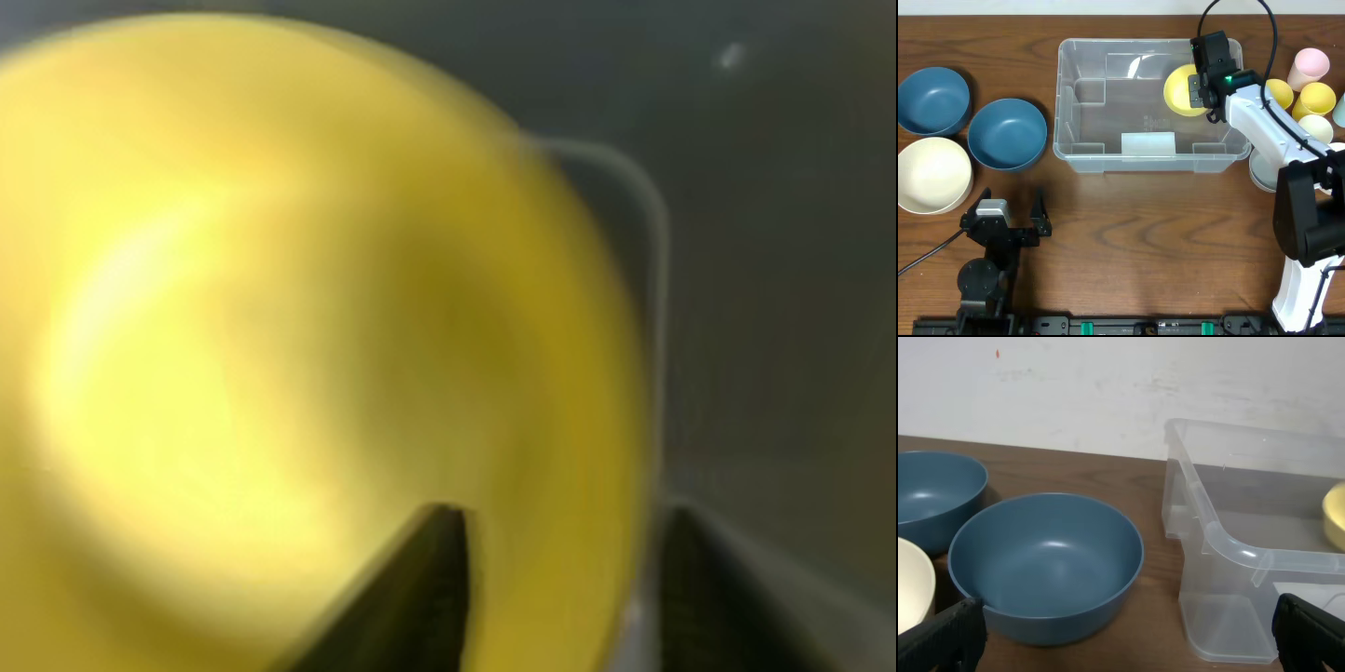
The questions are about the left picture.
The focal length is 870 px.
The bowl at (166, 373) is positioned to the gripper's left.
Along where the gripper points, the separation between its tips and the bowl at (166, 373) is 1.5 in.
